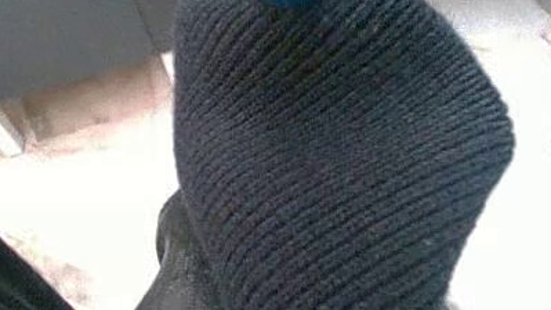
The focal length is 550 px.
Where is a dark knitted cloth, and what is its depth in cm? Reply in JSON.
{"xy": [344, 141], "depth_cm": 6.3}
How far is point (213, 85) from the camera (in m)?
0.068
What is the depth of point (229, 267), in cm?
6.0
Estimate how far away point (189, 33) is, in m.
0.070
